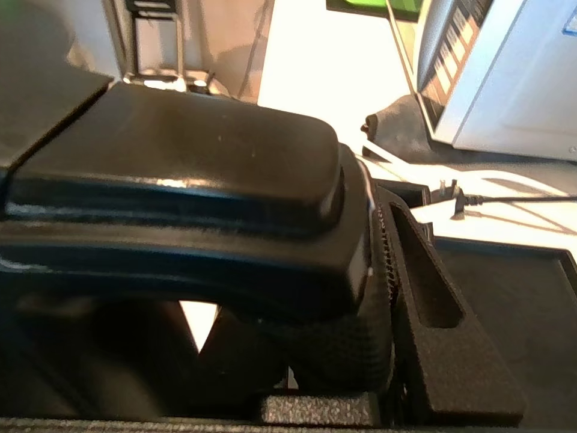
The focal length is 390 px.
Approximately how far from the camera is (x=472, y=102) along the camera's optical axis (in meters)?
0.437

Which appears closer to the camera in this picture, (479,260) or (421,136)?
(479,260)

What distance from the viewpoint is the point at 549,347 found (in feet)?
1.114

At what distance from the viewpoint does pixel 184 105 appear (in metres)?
0.070

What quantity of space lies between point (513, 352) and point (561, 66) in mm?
301

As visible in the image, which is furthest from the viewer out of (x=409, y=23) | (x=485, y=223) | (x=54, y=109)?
(x=409, y=23)

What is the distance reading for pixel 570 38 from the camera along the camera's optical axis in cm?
37.4

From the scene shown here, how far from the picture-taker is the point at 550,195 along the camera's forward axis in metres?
0.431

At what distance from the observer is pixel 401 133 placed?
493 mm

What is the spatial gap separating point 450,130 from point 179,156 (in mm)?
473

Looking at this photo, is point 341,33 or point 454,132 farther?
point 341,33

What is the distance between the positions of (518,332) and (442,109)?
0.850 feet

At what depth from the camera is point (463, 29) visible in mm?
415

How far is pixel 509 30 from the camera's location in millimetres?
374

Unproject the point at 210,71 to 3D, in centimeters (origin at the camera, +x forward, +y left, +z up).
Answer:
(155.0, 30.5, 57.2)

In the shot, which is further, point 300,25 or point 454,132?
point 300,25

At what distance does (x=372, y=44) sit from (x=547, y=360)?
22.58 inches

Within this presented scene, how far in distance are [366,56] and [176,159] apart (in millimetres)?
691

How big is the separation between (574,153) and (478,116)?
0.501 feet

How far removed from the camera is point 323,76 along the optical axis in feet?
2.047

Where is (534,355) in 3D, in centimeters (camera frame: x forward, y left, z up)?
(33.3, -21.9, -12.4)

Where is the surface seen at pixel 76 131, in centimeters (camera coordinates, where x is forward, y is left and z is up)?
(6.0, 3.2, 1.3)

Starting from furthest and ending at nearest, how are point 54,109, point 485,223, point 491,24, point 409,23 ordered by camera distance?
point 409,23 > point 485,223 > point 491,24 > point 54,109
